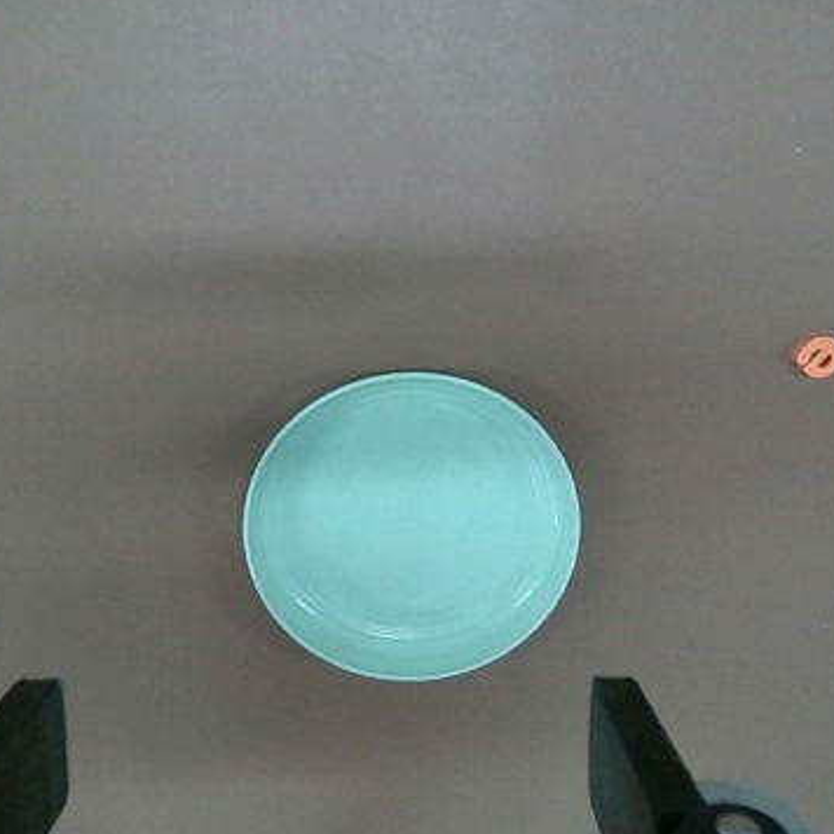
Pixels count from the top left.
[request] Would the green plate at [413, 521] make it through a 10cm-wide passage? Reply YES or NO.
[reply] NO
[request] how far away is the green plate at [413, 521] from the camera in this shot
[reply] The green plate at [413, 521] sits about 551mm away.
